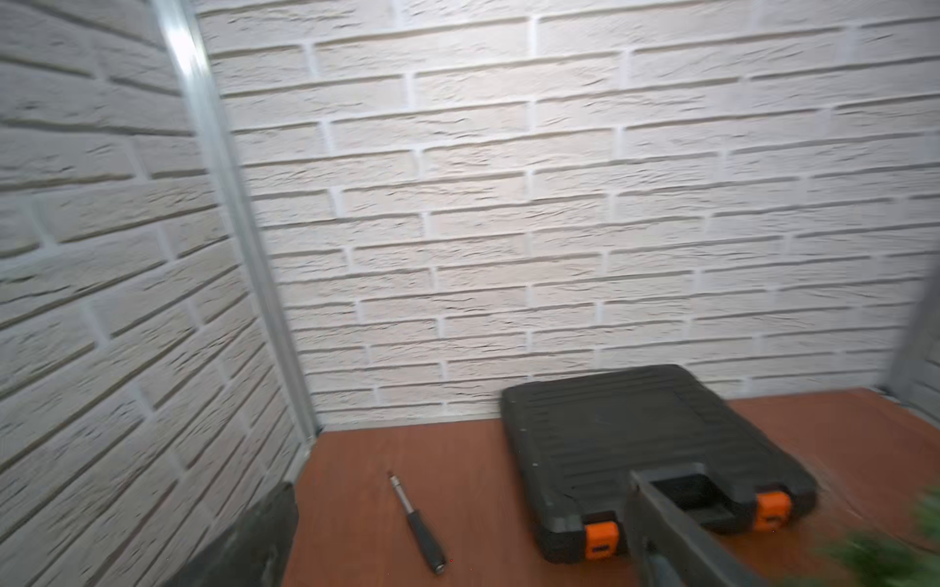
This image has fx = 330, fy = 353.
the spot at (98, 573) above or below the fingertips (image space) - below
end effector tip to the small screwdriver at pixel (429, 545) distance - 43.4 centimetres
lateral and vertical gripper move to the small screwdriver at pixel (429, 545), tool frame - 4.5 centimetres to the left, then 38.4 centimetres down
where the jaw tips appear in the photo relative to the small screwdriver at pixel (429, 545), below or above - above
